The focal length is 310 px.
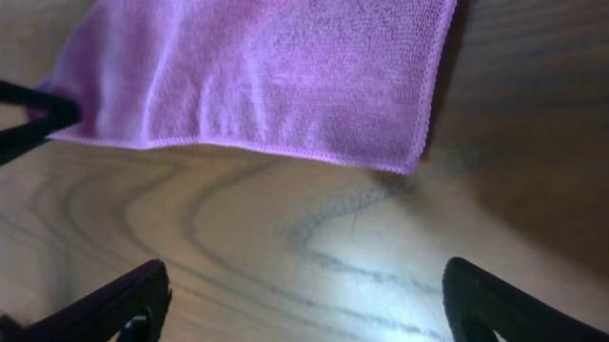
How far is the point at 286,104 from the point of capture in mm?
170

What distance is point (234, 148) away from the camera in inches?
7.65

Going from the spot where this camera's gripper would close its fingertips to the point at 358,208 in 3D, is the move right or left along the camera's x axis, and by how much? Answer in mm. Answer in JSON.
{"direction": "right", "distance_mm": 28}

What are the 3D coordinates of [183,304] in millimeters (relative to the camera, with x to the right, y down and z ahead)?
(-87, 99, 225)

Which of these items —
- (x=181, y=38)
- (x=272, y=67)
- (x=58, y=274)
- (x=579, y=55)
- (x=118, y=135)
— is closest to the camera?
(x=579, y=55)

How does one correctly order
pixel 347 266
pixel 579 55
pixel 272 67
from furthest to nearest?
pixel 272 67
pixel 347 266
pixel 579 55

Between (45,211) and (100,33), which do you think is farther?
(45,211)

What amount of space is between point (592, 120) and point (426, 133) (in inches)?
2.10

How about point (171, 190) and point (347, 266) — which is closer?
point (347, 266)

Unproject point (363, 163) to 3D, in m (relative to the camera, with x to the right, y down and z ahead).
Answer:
(0.030, -0.003, 0.148)

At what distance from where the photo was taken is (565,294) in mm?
108

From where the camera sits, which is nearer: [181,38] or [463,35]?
[463,35]

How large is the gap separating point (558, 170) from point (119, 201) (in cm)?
30.2

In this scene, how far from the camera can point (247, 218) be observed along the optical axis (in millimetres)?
189

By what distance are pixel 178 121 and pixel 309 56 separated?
0.10 m

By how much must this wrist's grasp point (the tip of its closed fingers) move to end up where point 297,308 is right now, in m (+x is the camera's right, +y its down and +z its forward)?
(-0.002, 0.042, 0.075)

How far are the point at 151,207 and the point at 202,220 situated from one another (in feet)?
0.20

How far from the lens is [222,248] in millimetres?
202

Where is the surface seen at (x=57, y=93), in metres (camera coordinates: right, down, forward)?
(-0.176, -0.055, 0.220)

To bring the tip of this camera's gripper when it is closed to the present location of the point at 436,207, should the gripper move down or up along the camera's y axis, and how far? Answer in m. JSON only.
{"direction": "up", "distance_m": 0.019}

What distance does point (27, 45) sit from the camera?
386 millimetres

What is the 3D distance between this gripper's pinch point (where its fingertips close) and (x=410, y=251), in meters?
0.06

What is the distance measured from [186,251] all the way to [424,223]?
16.7 cm

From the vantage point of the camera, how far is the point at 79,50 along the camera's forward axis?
0.23 m

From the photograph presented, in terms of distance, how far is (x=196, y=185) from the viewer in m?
0.21

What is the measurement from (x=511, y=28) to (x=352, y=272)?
123mm

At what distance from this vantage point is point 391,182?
0.14 metres
